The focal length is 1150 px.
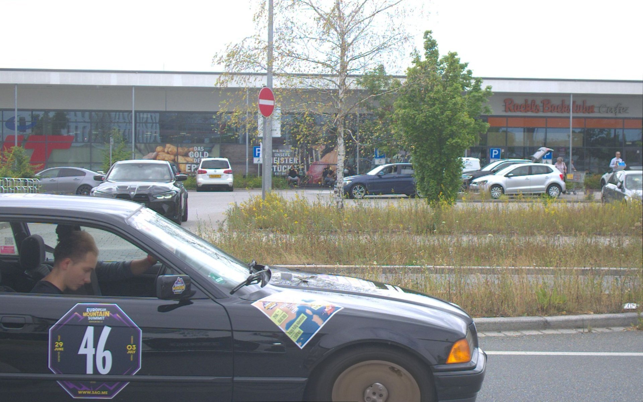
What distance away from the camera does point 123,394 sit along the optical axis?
18.4 feet

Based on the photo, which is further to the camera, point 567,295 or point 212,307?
point 567,295

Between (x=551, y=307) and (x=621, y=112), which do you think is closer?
(x=551, y=307)

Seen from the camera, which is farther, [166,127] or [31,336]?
[166,127]

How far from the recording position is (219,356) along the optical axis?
5.66 metres

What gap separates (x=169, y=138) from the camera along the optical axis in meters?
68.7

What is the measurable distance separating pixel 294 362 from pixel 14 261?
1.58 metres

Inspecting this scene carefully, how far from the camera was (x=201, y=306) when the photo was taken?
5.80 m

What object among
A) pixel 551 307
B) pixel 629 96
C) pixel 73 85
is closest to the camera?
pixel 551 307

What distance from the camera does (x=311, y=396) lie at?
18.9 ft

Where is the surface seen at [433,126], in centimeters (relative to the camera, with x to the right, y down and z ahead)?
(286, -176, 2878)

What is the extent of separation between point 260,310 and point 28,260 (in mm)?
1423

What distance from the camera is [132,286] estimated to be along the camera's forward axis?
5.74 metres

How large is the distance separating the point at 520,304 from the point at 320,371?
507cm

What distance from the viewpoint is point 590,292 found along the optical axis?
10700 millimetres

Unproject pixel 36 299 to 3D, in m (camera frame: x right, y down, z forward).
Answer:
(-1.64, 0.59, 6.67)

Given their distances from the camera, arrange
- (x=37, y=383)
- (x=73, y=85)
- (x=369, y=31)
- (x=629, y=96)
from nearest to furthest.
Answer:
(x=37, y=383)
(x=369, y=31)
(x=73, y=85)
(x=629, y=96)

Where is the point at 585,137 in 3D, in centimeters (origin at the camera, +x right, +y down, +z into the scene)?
(1826, -403, 7864)

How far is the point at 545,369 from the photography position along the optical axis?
27.8ft

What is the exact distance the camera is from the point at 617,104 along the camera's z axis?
72.4m

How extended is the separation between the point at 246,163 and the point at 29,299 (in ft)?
206

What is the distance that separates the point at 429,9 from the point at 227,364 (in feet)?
62.7

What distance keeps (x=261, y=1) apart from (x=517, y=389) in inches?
694
